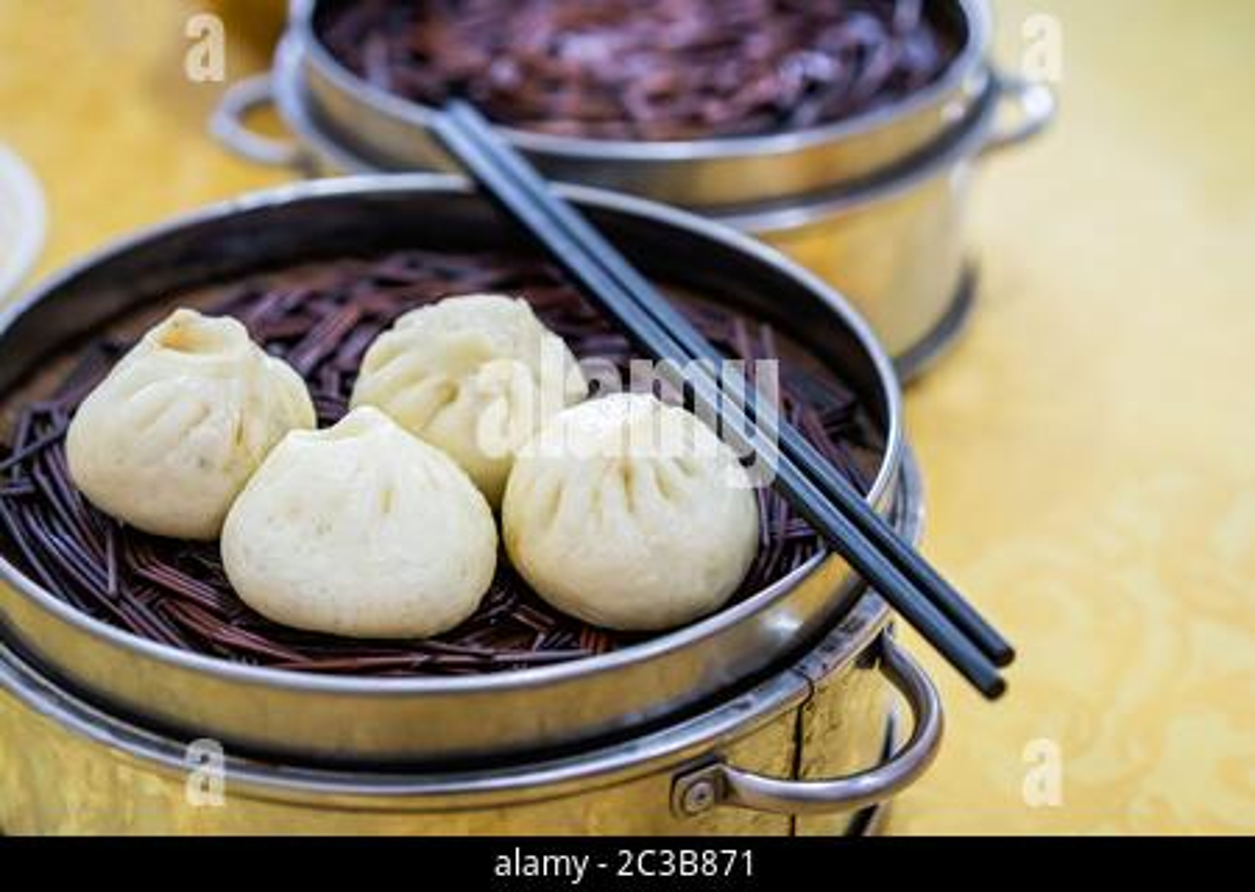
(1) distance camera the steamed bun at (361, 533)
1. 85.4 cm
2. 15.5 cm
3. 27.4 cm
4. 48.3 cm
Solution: 4
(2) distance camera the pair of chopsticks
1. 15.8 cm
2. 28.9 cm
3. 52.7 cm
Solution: 3
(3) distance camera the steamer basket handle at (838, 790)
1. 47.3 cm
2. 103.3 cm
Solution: 1
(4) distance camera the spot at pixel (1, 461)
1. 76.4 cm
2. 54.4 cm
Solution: 2
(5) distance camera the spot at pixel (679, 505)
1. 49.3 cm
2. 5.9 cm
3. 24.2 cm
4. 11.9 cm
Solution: 1
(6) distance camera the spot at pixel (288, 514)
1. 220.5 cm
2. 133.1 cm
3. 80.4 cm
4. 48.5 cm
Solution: 4
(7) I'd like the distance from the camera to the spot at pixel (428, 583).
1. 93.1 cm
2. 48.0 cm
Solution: 2
